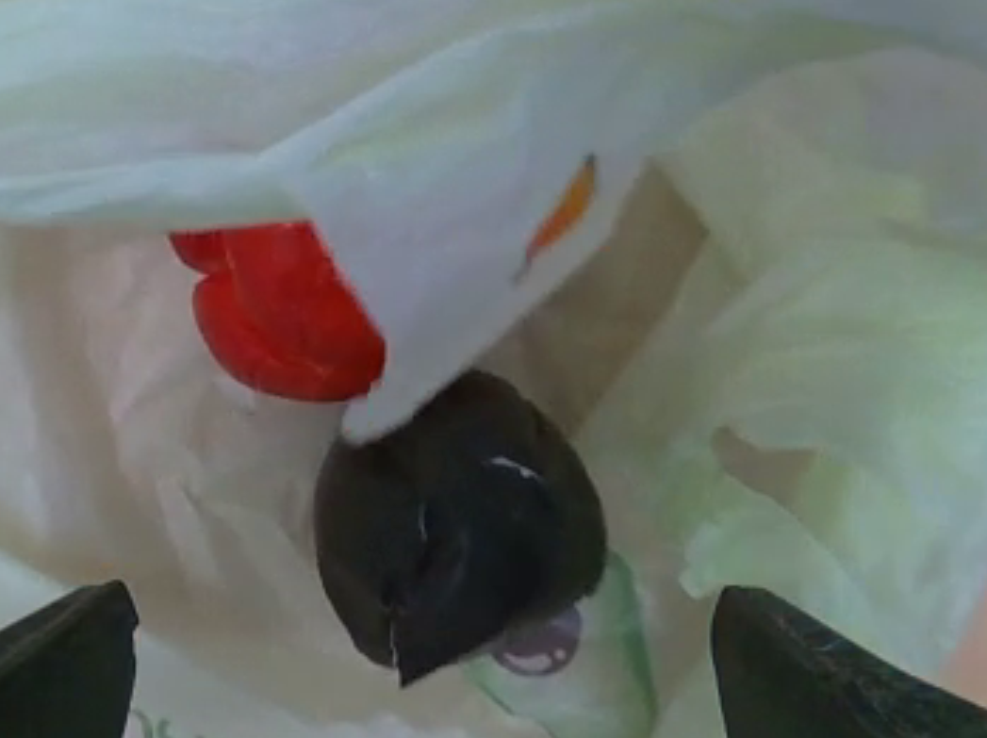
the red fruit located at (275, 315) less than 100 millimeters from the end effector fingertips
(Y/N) Y
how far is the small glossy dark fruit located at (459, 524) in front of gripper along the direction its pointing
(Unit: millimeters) 29 millimeters from the fingertips.
